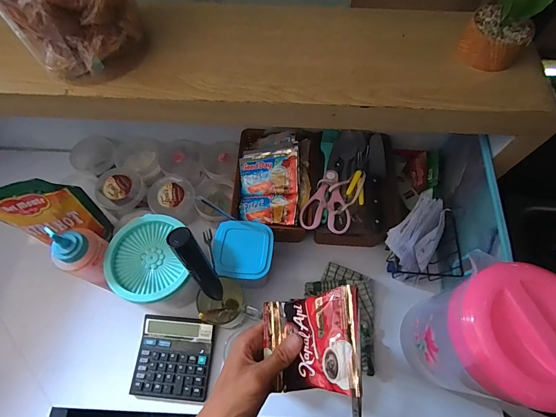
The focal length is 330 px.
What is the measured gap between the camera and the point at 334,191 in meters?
0.591

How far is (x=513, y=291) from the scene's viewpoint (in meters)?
0.372

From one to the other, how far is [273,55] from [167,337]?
501 mm

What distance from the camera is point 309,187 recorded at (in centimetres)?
60.0

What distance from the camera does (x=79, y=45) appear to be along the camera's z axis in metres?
0.431

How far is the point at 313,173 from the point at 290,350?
1.207ft

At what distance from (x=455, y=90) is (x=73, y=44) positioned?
20.21 inches

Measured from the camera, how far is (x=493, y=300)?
37.4 cm

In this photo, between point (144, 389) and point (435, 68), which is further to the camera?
point (144, 389)

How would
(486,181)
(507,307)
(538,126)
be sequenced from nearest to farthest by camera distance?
(507,307) < (538,126) < (486,181)

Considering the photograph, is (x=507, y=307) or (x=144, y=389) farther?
(x=144, y=389)

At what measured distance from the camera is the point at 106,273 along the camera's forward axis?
1.589 feet

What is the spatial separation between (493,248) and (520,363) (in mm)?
179

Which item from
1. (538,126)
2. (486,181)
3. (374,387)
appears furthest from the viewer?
(374,387)

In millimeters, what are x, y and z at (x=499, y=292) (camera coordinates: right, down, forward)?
(253, 96, 374)

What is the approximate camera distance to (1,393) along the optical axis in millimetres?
641

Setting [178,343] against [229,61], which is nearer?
[229,61]

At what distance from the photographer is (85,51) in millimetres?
432

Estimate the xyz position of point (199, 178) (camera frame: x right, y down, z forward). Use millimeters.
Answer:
(-177, -67, 734)

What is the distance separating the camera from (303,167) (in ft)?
2.008

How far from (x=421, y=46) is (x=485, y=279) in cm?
33.4

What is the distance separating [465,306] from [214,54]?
471mm

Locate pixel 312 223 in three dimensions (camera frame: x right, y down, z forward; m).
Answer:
(0.061, 0.026, 0.578)
